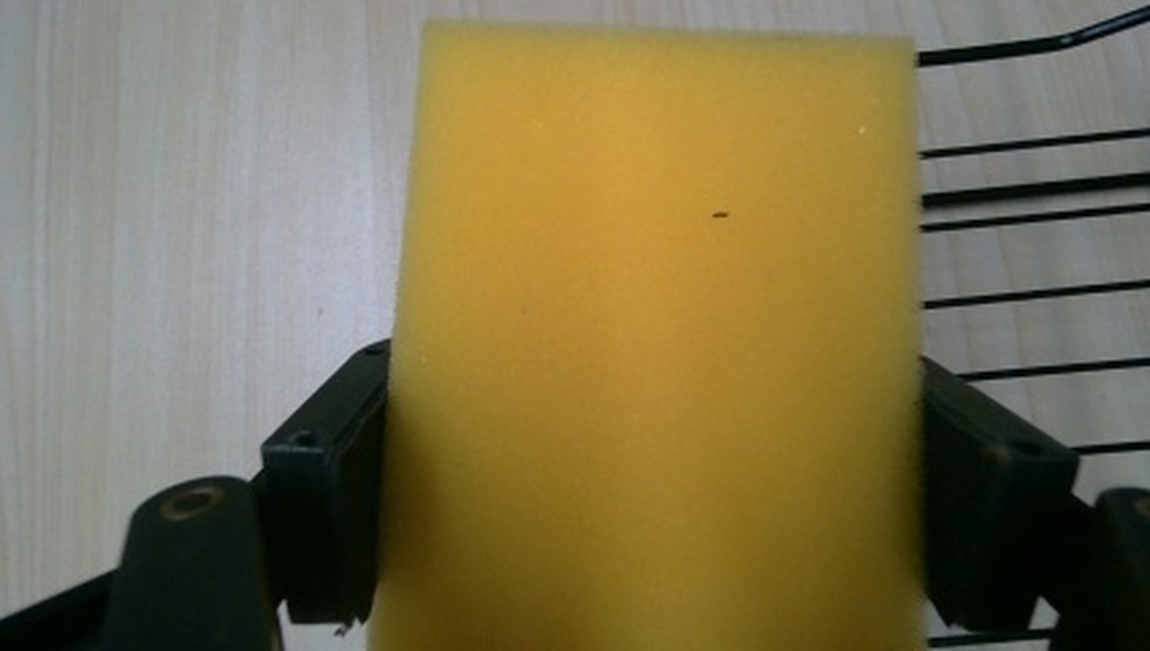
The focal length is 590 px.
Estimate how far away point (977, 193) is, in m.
0.173
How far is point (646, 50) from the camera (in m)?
0.078
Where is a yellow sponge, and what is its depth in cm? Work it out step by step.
Pixel: (652, 470)
Edges: (394, 337), (915, 337)
Size in pixels = 915 - 394 = 521 px
Actual size: about 6.8 cm
Depth = focal length * actual size / size in pixels = 590 * 6.8 / 521 = 7.7 cm
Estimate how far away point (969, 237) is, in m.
0.170
